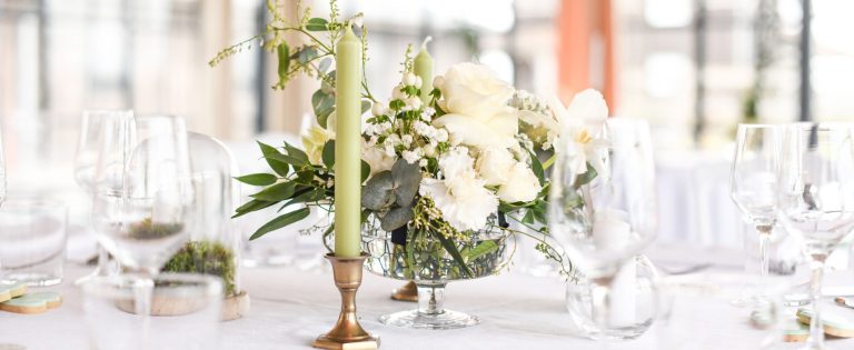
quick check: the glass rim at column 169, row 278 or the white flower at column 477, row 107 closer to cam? glass rim
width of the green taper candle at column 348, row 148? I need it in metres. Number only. 0.02
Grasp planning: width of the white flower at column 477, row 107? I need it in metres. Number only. 0.09
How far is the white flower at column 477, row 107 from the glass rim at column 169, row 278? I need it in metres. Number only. 0.35
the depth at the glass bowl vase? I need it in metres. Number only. 1.33
